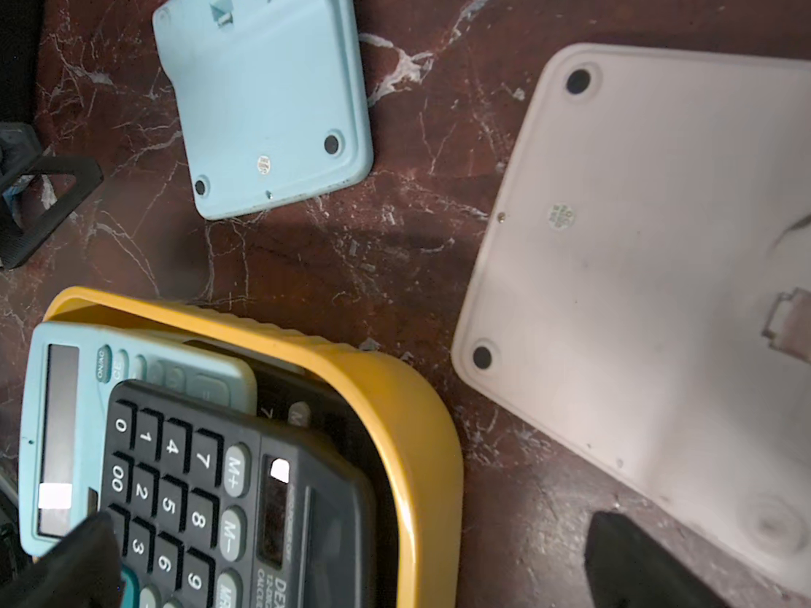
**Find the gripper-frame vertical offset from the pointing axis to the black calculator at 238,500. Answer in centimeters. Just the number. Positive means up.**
-6.7

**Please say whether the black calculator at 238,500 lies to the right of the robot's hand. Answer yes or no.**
no

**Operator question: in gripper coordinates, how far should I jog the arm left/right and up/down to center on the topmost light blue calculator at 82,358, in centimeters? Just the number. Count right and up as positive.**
(-14.4, -7.3)

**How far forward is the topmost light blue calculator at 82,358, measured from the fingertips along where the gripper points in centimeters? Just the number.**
14.7

